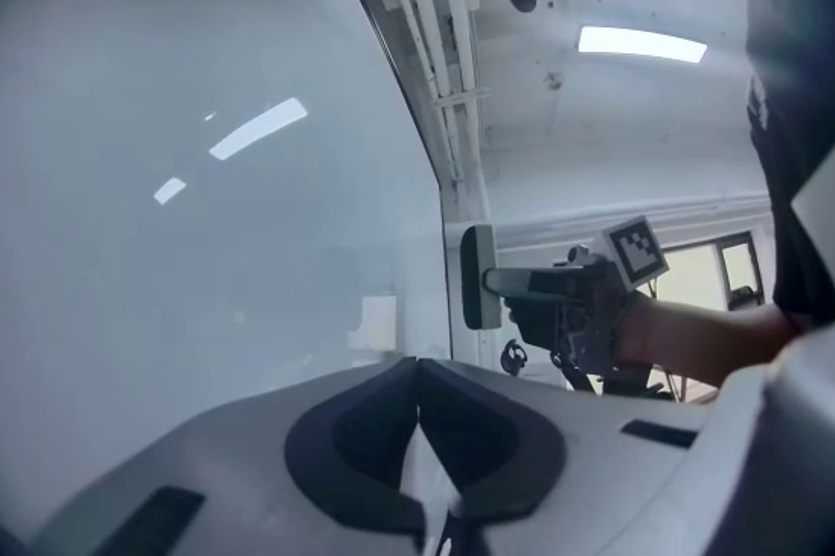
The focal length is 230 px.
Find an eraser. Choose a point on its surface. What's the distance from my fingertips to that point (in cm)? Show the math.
Where the fingertips would meet: pixel (434, 350), depth ≈ 11.0 cm
Eraser: pixel (477, 279), depth ≈ 22.8 cm
Forward = object depth - fingertip depth = 22.8 - 11.0 = 11.8 cm
Right of the fingertips ≈ 5.2 cm
Down from the fingertips ≈ -1.8 cm
Straight-line distance = √(forward² + right² + down²) = √(11.8² + 5.2² + (-1.8)²) = 13.0 cm
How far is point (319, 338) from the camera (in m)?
0.134
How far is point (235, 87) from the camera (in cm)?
8.3
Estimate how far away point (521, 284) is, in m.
0.204
